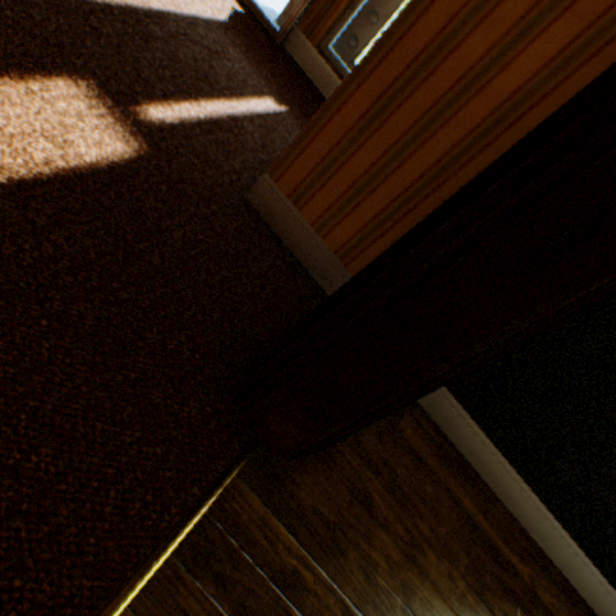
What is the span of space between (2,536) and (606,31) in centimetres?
212

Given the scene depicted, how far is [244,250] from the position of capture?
2093 millimetres

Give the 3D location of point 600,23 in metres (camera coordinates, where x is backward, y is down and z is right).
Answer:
(-1.54, -0.86, 0.89)

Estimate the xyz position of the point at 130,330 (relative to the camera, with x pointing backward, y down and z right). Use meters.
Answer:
(-1.51, 0.08, -0.55)

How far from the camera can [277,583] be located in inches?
53.4

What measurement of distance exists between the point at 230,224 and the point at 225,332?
22.7 inches

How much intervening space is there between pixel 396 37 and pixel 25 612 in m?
2.00

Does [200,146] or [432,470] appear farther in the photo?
[200,146]

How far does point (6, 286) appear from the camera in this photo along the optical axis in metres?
1.33

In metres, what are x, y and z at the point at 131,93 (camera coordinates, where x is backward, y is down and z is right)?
(-2.17, -0.92, -0.76)

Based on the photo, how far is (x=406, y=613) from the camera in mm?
1593

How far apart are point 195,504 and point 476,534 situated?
4.50ft

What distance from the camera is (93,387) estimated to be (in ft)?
4.37

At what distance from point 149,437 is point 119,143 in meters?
1.20

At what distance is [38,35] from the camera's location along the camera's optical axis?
1.98 metres

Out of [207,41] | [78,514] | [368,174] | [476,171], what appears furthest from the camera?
[207,41]

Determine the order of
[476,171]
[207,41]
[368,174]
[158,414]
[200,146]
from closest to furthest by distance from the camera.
[158,414] < [476,171] < [368,174] < [200,146] < [207,41]

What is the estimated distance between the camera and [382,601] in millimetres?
1557

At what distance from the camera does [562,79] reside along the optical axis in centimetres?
163

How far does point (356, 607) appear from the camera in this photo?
58.3 inches

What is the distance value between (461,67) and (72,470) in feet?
5.75

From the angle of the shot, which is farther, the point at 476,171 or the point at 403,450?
the point at 403,450

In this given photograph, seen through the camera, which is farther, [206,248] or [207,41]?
[207,41]
